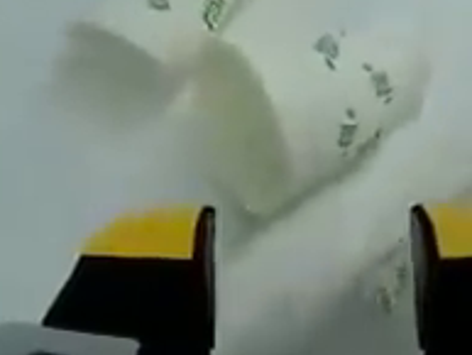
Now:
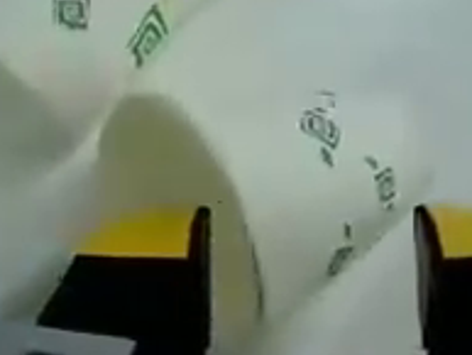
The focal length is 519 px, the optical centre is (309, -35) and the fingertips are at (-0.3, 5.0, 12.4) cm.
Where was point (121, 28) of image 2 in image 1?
[193, 5]
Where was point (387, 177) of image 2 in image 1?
[382, 76]
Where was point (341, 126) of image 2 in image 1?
[341, 44]
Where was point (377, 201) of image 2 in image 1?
[376, 97]
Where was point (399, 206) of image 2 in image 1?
[399, 104]
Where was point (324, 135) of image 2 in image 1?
[328, 51]
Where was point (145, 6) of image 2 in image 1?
out of view
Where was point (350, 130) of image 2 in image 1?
[353, 48]
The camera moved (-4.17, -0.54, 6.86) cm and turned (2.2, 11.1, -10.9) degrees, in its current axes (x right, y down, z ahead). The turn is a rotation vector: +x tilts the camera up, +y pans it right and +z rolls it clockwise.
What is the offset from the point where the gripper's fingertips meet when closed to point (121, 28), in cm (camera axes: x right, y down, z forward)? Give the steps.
Same point in image 1: (193, 5)
Lens distortion: too large to triangulate
Depth: about 13.1 cm
Right of the camera: about -5.0 cm
Down from the camera: about 1.7 cm
From the fingertips = (right, down, depth) - fingertips = (-5.0, 1.7, 13.1) - (-0.3, 5.0, 12.4) = (-4.7, -3.3, 0.7) cm
If I closed now, would that point be between the fingertips? no
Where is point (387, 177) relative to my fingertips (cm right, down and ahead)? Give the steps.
Same point in image 1: (382, 76)
Lens distortion: significant, but it mostly cancels in the depth
Corrected for the turn = (382, 76) rotated by (-2.2, -11.1, 10.9) degrees = (257, 99)
Disparity in x = 257 - 387 = -130 px
Pixels from centre = 257 - 309 = -52 px
Depth = (focal length * move right - pixels from centre * move ahead) / disparity = (519 * (-4.17) - (-52) * 6.86) / (-130) = (-2164.23 - (-356.72)) / (-130) = -1807.51 / (-130) = 13.9 cm
Right of the camera: about 2.2 cm
Down from the camera: about 6.0 cm
From the fingertips = (right, down, depth) - fingertips = (2.2, 6.0, 13.9) - (-0.3, 5.0, 12.4) = (2.5, 1.0, 1.5) cm
If I closed now, would that point be between the fingertips? maybe
